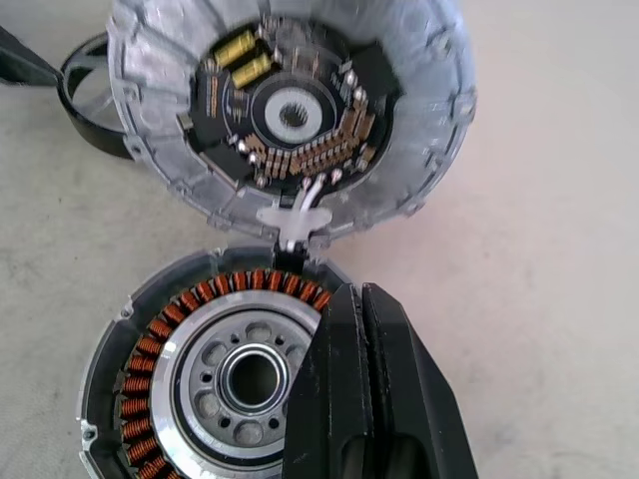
1. Please tell me the depth of the spot at pixel (x=286, y=70) as seen from the camera.
Roughly 9.9 centimetres.
2. Would you say the spot at pixel (x=103, y=180) or the circuit board at pixel (x=289, y=111) is farther from the camera?
The spot at pixel (x=103, y=180).
3. What's farther from the viewpoint: the spot at pixel (x=412, y=134) or the spot at pixel (x=373, y=406)?
The spot at pixel (x=412, y=134).
4. Distance, the circuit board at pixel (x=289, y=111) to the spot at pixel (x=412, y=134)?
Roughly 3.4 centimetres.
5. How far off is the spot at pixel (x=189, y=66) from whoever took this picture?
Roughly 9.7 centimetres.
6. I want to know how far the spot at pixel (x=205, y=308) is from the camera.
Roughly 12.2 centimetres.
7. What depth does the camera see the spot at pixel (x=17, y=370) at?
Roughly 13.2 centimetres.
